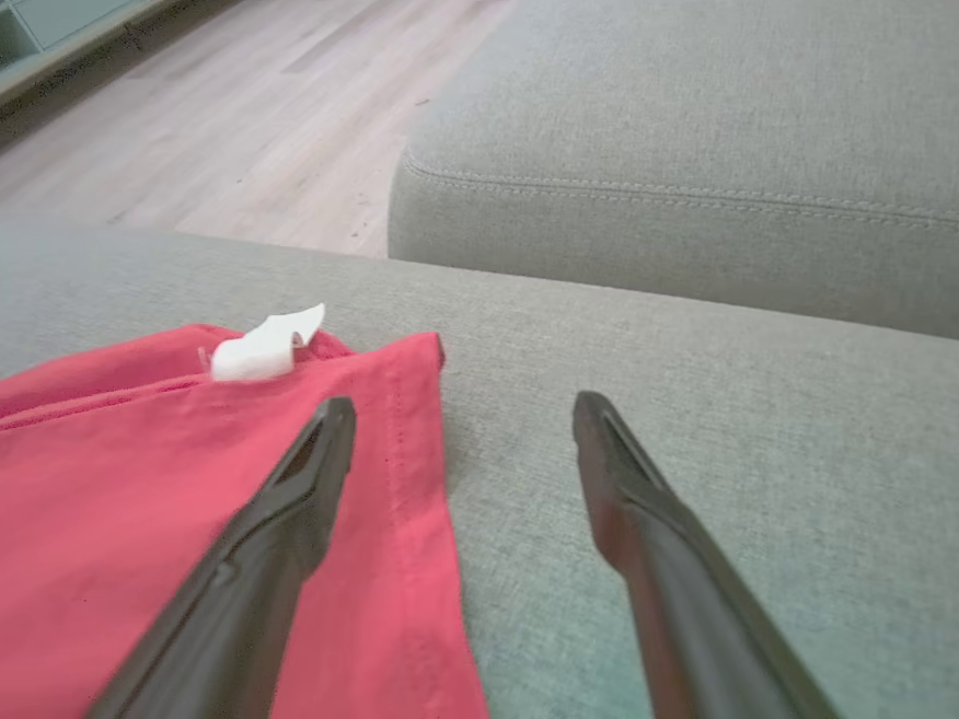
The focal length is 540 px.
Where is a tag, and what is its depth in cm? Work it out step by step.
Pixel: (265, 346)
Edge pixels: (209, 368), (317, 332)
Size in pixels = sqrt((317 - 209)^2 + (368 - 332)^2) = 114 px
Physical size: about 3.6 cm
Depth = focal length * physical size / size in pixels = 540 * 3.6 / 114 = 17.1 cm
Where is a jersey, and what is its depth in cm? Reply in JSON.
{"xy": [30, 544], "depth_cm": 14.4}
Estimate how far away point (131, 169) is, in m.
1.331
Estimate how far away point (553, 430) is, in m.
0.179
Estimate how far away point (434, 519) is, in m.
0.155
